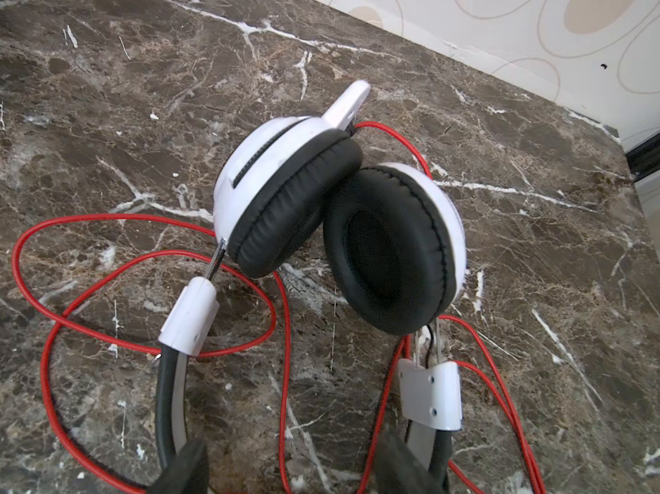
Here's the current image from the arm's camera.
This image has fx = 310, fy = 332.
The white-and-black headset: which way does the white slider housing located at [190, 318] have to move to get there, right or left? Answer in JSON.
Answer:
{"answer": "right"}
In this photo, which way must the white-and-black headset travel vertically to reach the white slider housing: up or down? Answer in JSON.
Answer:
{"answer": "down"}
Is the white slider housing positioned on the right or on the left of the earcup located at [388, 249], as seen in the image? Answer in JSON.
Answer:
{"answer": "left"}
